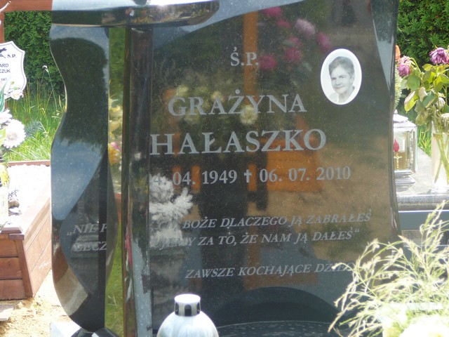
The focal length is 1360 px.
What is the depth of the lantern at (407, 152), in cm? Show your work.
Opposite edges: (404, 116), (405, 185)
Actual size ~ 22.6 cm
Apparent size = sqrt((405 - 404)**2 + (185 - 116)**2) = 69 px
Depth = focal length * actual size / apparent size = 1360 * 22.6 / 69 = 445.4 cm
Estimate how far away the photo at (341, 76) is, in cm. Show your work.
Opposite edges: (341, 48), (341, 105)
Actual size ~ 14.5 cm
Apparent size = 105 - 48 = 57 px
Depth = focal length * actual size / apparent size = 1360 * 14.5 / 57 = 346.0 cm
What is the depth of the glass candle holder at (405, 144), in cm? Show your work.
Opposite edges: (405, 116), (405, 187)
Actual size ~ 23.3 cm
Apparent size = 187 - 116 = 71 px
Depth = focal length * actual size / apparent size = 1360 * 23.3 / 71 = 446.3 cm
